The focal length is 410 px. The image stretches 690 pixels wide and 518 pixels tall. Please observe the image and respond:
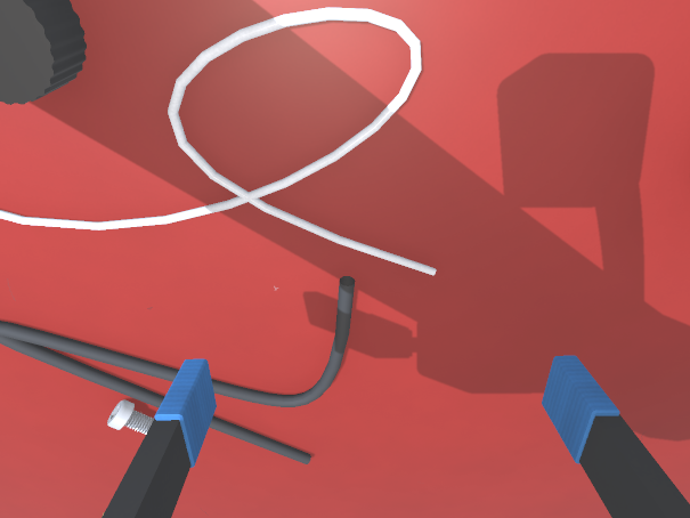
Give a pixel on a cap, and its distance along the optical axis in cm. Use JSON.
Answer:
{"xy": [29, 43], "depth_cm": 11.0}

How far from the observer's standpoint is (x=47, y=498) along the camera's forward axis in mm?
328

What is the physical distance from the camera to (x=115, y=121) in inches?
5.52

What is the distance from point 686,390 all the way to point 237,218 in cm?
26.4

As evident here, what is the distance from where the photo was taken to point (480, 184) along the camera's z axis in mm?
153

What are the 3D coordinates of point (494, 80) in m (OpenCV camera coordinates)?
(0.048, -0.057, 0.131)

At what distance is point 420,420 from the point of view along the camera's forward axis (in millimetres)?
254

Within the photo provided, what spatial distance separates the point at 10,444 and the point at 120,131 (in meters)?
0.26

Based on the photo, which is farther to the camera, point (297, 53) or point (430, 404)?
point (430, 404)

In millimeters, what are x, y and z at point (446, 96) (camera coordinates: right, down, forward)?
(33, -53, 134)

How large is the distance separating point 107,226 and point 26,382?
138 mm

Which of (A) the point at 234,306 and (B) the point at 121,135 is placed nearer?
(B) the point at 121,135

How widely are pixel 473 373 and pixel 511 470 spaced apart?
0.407ft

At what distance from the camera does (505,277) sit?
0.596 feet

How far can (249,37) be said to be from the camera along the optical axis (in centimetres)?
12.1

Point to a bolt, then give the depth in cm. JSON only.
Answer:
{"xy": [129, 418], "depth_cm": 23.7}

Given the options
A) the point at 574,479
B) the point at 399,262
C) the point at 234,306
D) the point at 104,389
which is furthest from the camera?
the point at 574,479

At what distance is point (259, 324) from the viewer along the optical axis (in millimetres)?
202

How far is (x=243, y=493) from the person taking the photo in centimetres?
32.0
